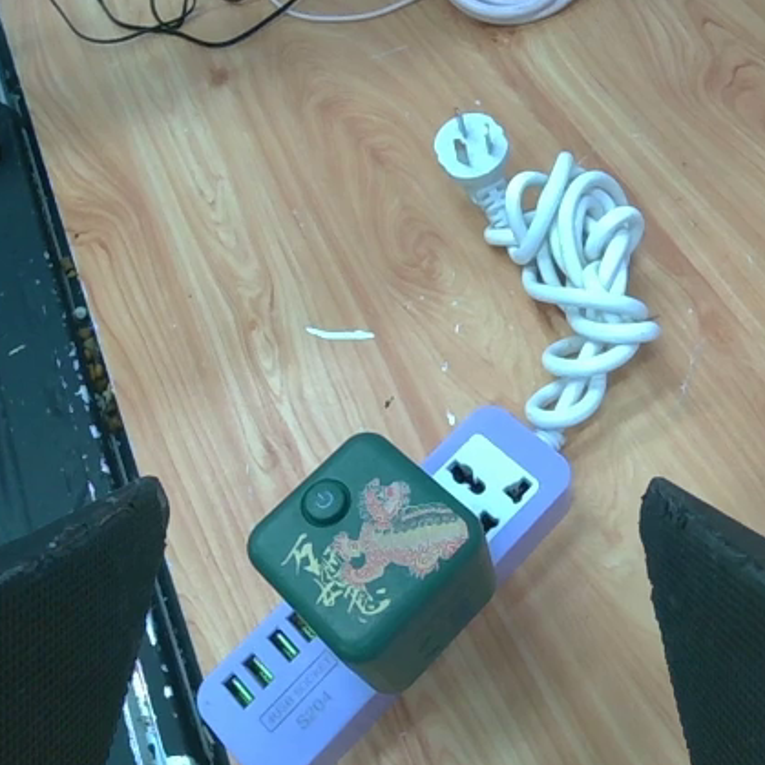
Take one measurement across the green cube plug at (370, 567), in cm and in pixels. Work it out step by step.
Actual size ≈ 5.4 cm
Edges: (312, 626), (446, 492)
Apparent size = sqrt((446 - 312)^2 + (626 - 492)^2) = 190 px
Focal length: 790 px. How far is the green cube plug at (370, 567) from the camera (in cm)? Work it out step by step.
Distance = focal length * actual size / apparent size = 790 * 5.4 / 190 = 22.5 cm
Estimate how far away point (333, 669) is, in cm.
27.5
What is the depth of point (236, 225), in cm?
41.7
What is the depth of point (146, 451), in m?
0.361
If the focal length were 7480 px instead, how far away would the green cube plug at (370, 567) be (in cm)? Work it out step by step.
Distance = focal length * actual size / apparent size = 7480 * 5.4 / 190 = 212.6 cm
